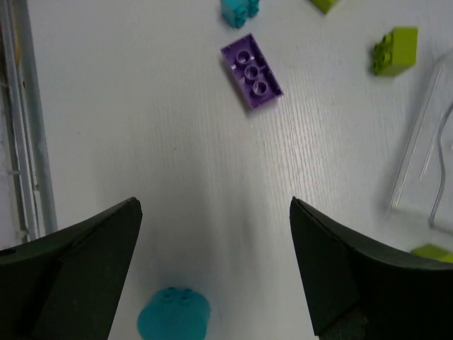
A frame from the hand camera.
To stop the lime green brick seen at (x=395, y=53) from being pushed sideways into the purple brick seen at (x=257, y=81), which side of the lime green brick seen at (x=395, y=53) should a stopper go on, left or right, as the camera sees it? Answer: Left.
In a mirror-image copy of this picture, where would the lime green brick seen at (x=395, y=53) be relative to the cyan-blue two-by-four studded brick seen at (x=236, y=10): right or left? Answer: Left.
